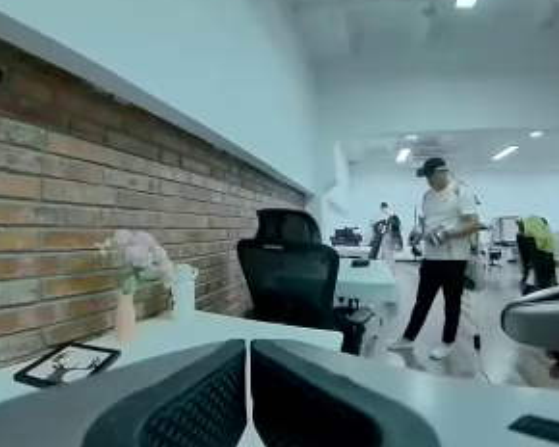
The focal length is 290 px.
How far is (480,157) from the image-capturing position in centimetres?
464.4

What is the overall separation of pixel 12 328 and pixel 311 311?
1.08 meters

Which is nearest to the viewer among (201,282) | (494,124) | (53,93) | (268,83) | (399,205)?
(53,93)

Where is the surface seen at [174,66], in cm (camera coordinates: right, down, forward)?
(-30.9, -47.5, 76.7)

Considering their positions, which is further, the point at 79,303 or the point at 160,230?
the point at 160,230

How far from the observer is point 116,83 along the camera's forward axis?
0.61 m

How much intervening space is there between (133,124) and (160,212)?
312 mm

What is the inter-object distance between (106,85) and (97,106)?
0.258 ft

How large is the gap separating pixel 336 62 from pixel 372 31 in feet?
1.84

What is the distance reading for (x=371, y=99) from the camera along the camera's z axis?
3.10 metres

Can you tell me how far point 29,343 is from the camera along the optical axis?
1.590 ft

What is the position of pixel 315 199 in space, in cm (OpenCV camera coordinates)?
(39.6, -26.3, 321.5)

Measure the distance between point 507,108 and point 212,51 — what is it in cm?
326.9

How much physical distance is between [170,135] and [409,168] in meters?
4.60

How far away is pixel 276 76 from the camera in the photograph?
1.78 m

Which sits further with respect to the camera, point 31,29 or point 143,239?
point 143,239

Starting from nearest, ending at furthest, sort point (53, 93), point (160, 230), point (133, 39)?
point (53, 93) → point (133, 39) → point (160, 230)

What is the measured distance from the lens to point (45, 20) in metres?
0.36

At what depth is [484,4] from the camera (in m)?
2.34

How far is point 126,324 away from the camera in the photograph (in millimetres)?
688

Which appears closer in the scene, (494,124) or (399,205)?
(494,124)

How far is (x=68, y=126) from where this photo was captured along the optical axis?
57.6cm

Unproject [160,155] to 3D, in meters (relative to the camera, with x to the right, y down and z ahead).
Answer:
(-0.407, -0.236, 0.932)
